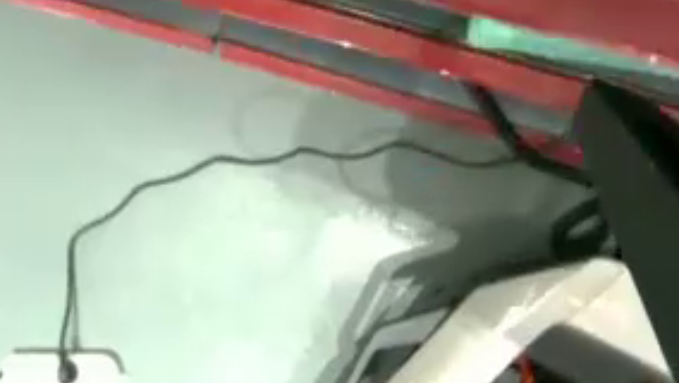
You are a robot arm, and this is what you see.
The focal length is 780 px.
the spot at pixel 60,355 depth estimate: 49.2 inches
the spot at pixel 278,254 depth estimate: 47.2 inches
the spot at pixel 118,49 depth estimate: 45.4 inches
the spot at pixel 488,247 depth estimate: 45.5 inches
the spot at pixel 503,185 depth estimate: 44.6 inches
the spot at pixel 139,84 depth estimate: 45.7 inches
